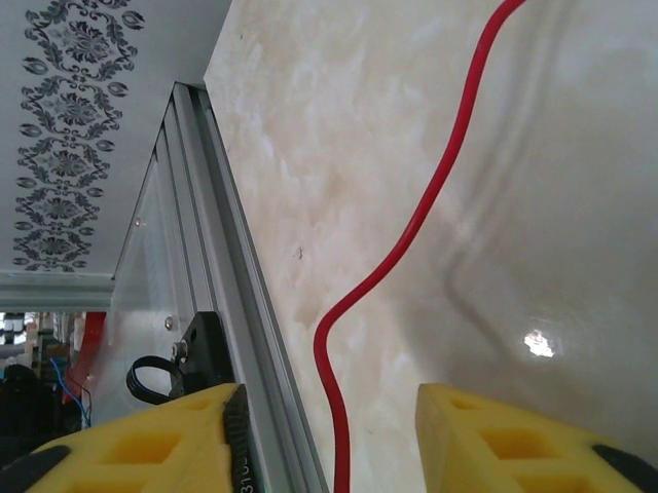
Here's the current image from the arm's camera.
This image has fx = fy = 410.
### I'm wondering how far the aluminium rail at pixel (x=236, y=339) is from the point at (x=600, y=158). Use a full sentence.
Taking depth into account, the point at (x=600, y=158) and the aluminium rail at pixel (x=236, y=339) are 17.9 cm apart.

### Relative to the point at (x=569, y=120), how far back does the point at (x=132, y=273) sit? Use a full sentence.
The offset in depth of the point at (x=132, y=273) relative to the point at (x=569, y=120) is 32.5 cm.

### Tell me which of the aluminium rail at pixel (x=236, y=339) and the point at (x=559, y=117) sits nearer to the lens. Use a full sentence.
Between the aluminium rail at pixel (x=236, y=339) and the point at (x=559, y=117), the one more in the foreground is the point at (x=559, y=117).

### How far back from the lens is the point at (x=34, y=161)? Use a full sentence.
Judging by eye, the point at (x=34, y=161) is 35.5 cm from the camera.

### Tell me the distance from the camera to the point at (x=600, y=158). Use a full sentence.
The distance from the camera to the point at (x=600, y=158) comes out to 7.9 cm.

